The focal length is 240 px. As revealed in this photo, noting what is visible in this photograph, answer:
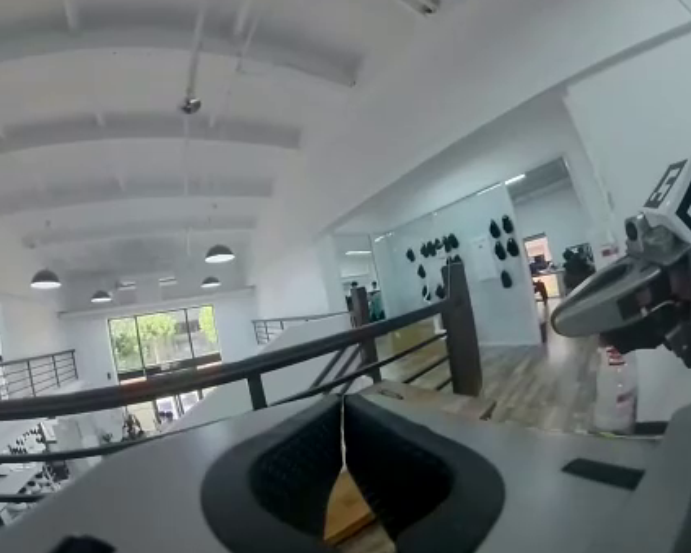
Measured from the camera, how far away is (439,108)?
175.4cm

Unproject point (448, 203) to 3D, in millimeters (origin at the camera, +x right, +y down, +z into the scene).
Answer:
(1687, -1192, 3766)

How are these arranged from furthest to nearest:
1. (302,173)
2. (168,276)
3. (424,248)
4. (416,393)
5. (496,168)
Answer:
(168,276) > (424,248) > (302,173) > (496,168) > (416,393)

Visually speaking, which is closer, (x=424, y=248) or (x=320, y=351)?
(x=320, y=351)

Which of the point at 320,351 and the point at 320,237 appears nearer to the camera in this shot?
the point at 320,351

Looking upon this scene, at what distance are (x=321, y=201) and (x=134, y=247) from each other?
192.88 inches

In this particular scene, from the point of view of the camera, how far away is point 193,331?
5.807m

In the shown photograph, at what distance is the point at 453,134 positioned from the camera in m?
1.714

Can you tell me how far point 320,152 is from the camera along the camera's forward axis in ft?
10.468

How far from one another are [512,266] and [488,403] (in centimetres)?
303.8

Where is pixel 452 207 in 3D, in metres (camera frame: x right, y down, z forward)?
(1.738, -1.112, 3.764)

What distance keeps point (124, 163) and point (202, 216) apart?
7.053ft

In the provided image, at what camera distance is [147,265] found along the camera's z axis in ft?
16.456

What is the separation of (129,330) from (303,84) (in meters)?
6.872

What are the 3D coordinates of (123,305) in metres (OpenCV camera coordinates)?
(-5.237, 0.705, 4.582)

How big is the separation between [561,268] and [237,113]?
23.493ft

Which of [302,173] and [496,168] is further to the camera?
[302,173]

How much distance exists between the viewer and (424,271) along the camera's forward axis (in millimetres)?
4366

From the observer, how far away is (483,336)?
11.743 feet

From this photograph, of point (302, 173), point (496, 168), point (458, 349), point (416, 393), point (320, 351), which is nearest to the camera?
point (416, 393)

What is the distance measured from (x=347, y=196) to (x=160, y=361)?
20.800 feet

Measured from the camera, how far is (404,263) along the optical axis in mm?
4698

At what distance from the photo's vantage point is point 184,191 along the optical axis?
375.8cm
